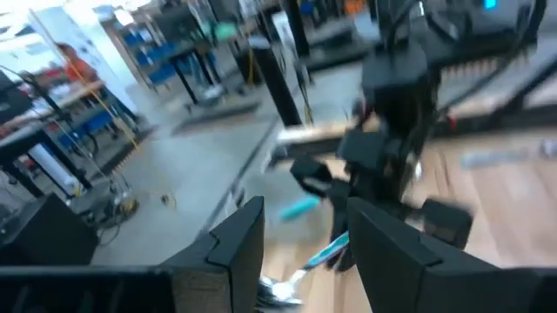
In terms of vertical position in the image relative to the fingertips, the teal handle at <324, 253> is further down.
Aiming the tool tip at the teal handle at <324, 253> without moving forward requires 1.3 inches right and 5.1 inches down.
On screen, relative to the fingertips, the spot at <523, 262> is lower.
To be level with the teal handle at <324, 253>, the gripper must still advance 5.3 inches.
